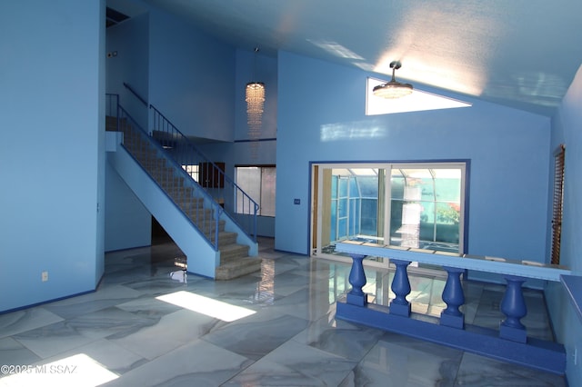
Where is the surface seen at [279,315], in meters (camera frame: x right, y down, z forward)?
(-0.13, 1.39, 4.08)

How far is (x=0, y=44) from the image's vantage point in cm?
380

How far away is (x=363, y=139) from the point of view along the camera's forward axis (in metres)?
6.70

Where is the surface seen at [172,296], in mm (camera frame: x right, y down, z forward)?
(-1541, 1340, 4668)

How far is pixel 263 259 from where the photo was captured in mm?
7086

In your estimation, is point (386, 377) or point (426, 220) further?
point (426, 220)

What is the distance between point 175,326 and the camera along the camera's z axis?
371 cm

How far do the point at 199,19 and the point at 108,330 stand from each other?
629 centimetres

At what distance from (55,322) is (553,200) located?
230 inches

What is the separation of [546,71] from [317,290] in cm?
366

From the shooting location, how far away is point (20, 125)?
3965 mm

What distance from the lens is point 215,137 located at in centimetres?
923

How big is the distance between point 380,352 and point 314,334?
672mm

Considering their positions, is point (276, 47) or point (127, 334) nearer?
point (127, 334)

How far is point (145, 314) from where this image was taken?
4020mm

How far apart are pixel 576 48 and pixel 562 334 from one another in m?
2.42

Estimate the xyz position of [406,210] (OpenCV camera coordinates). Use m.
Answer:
(2.14, 0.31, 6.70)

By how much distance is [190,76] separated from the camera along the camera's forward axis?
326 inches

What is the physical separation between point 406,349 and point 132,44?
7.84m

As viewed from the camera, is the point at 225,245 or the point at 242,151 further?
the point at 242,151

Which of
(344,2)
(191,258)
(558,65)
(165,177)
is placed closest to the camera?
(558,65)

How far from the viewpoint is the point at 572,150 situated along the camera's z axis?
310cm

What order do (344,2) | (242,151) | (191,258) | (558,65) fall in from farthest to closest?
(242,151)
(191,258)
(344,2)
(558,65)
